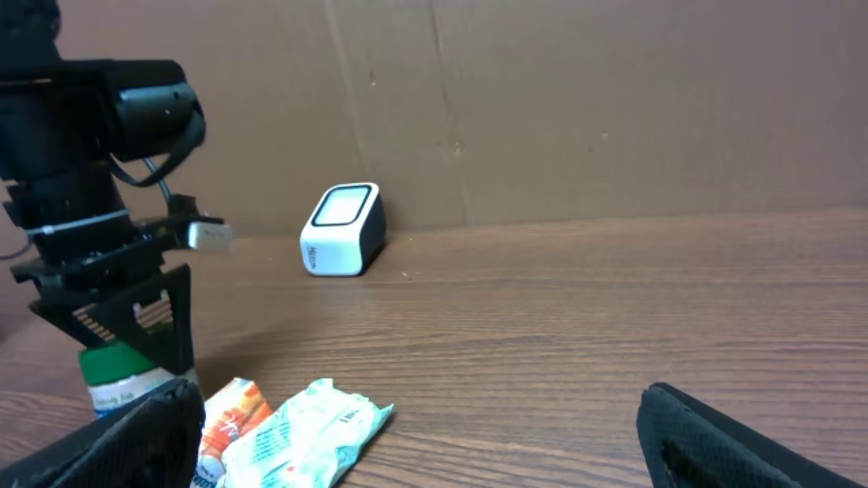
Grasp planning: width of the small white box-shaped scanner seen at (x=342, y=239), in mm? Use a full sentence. The small white box-shaped scanner seen at (x=342, y=239) measures 113 millimeters across.
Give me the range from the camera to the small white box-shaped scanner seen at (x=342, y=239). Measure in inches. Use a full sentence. Seen from the camera, the small white box-shaped scanner seen at (x=342, y=239) lies at a depth of 22.1 inches.
